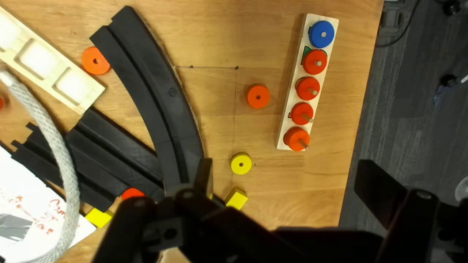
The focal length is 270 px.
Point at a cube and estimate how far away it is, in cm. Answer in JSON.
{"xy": [237, 198], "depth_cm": 47.1}
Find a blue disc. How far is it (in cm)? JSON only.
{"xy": [318, 36], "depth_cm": 39.2}
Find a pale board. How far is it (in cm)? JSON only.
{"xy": [298, 74], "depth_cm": 41.9}
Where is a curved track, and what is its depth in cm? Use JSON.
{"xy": [159, 95], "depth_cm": 37.0}
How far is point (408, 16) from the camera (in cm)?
122.9
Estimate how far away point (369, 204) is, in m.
0.145
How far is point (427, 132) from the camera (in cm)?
146.5
